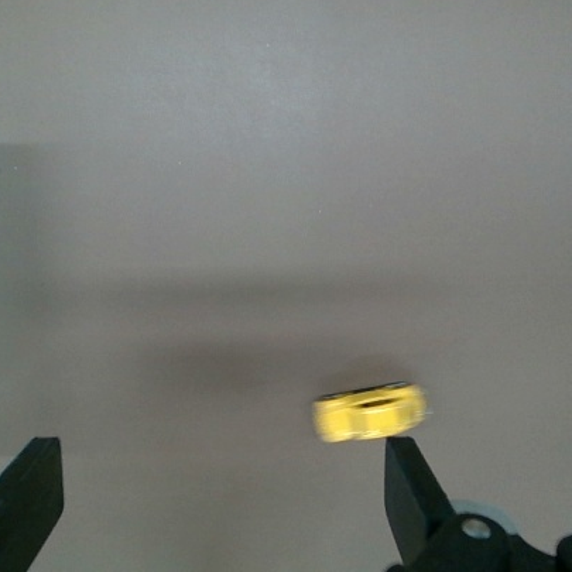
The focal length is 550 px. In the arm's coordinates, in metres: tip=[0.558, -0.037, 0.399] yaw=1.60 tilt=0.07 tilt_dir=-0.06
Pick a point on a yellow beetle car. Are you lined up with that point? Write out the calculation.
Yellow beetle car: pixel (386, 410)
Going straight down, the gripper lands at: (252, 236)
Offset right in the image ≈ 0.135 m
Offset up in the image ≈ -0.177 m
Image right, in the arm's axes = (cos(yaw), sin(yaw)) = (cos(1.60), sin(1.60)) = (-0.029, 1.000)
Image up, in the arm's axes = (-sin(yaw), cos(yaw)) = (-1.000, -0.029)
Move = offset right × image right + offset up × image up = 0.135 × (-0.029, 1.000) + (-0.177) × (-1.000, -0.029) = (0.173, 0.140) m
Target = tip + move = (0.558, -0.037) + (0.173, 0.140) = (0.731, 0.103) m
Distance to move = √(0.173² + 0.140²) = 0.223 m
Lined up (within 0.02 m)? 0.223 ≥ 0.02, so no
